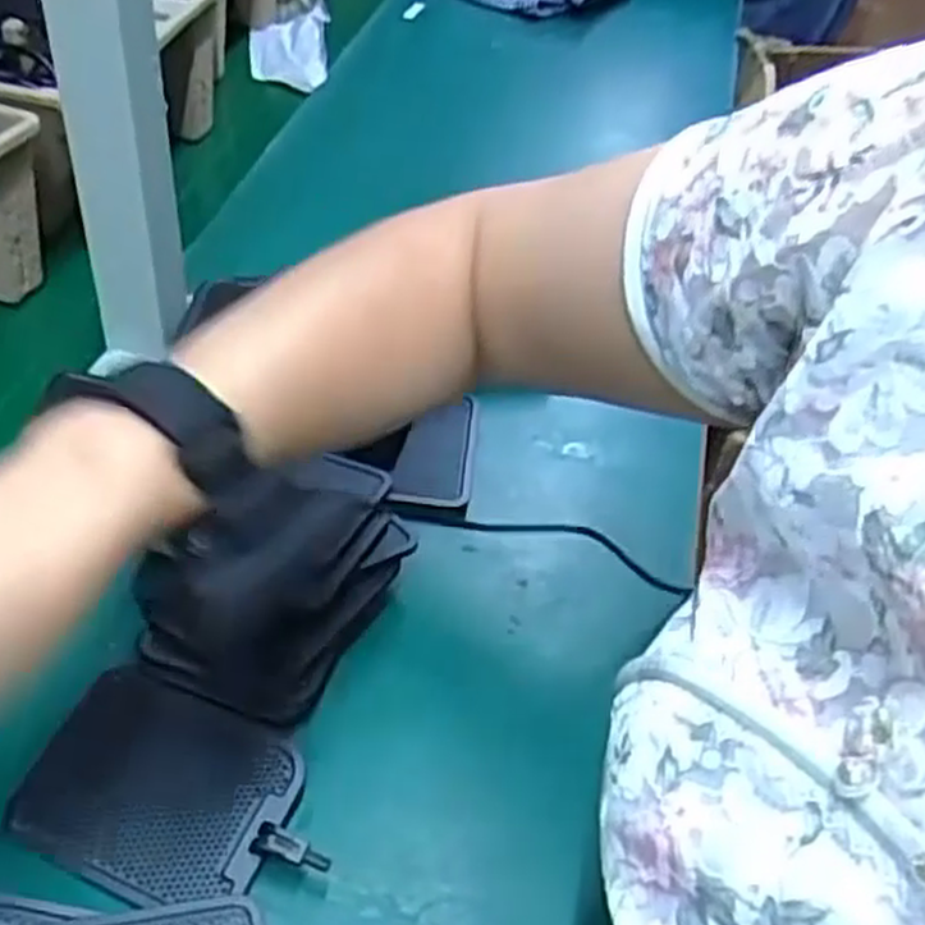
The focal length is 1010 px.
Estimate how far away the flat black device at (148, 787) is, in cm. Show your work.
Edges: (54, 733), (328, 869)
Actual size: about 11.8 cm
Size in pixels = sqrt((328 - 54)^2 + (869 - 733)^2) = 306 px
Distance = focal length * actual size / size in pixels = 1010 * 11.8 / 306 = 38.9 cm
